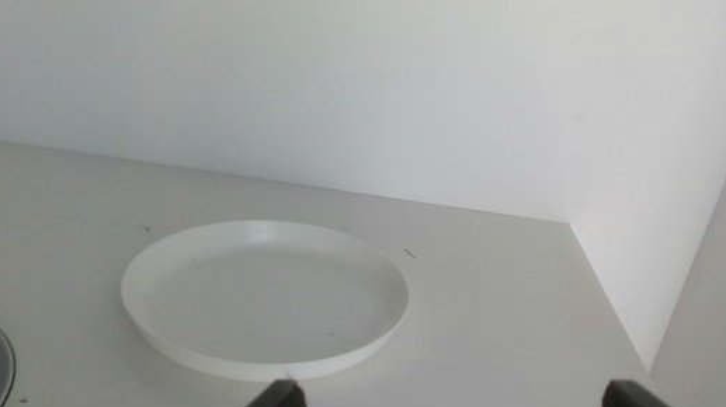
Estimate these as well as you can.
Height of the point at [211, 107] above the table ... 67mm
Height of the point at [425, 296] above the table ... 0mm
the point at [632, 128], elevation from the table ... 109mm
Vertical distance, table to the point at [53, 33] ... 113mm
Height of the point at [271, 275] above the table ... 0mm
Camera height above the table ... 244mm
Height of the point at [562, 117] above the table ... 109mm
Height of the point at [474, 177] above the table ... 35mm
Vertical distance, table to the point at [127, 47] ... 111mm
